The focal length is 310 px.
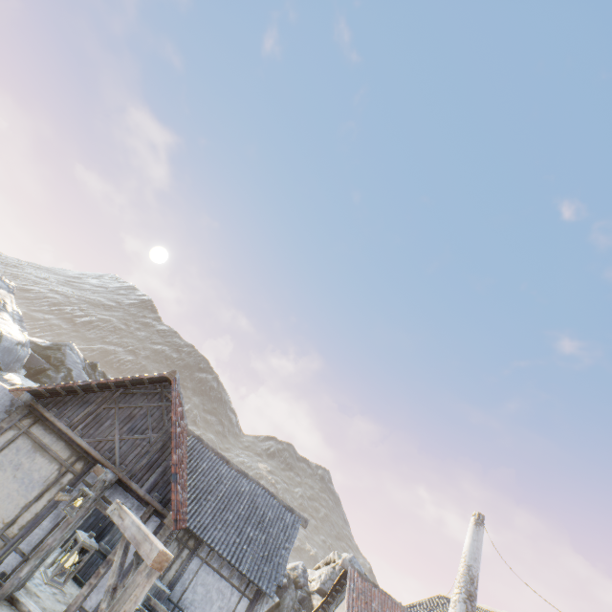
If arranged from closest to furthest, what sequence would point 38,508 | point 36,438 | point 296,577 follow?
point 38,508
point 36,438
point 296,577

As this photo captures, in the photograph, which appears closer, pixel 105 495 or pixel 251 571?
pixel 105 495

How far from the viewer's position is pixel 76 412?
30.6 ft

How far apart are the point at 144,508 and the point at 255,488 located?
7.84 metres

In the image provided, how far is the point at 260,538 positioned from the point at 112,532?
5.84 m

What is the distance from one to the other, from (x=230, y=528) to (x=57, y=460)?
7663 mm

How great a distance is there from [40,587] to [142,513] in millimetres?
3438

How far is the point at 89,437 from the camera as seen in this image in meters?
9.07

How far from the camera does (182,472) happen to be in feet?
34.6

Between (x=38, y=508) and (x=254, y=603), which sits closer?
(x=38, y=508)

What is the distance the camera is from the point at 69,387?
921 cm

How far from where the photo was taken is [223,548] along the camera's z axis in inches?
478

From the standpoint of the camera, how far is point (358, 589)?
47.8 ft

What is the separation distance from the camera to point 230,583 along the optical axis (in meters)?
12.2

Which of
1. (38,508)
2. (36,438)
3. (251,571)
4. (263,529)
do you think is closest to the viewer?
(38,508)

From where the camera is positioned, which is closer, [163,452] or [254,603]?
[163,452]

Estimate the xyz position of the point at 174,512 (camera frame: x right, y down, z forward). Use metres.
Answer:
(-3.47, 5.45, 8.09)

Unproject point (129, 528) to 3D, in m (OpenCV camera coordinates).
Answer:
(-2.43, 3.07, 4.22)

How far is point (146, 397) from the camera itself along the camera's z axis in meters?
10.1

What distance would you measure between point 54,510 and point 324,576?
19.8 metres

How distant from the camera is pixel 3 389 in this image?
8820mm

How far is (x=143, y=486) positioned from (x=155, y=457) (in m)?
0.76

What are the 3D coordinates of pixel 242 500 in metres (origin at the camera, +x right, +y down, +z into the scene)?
(-3.00, 9.17, 14.42)
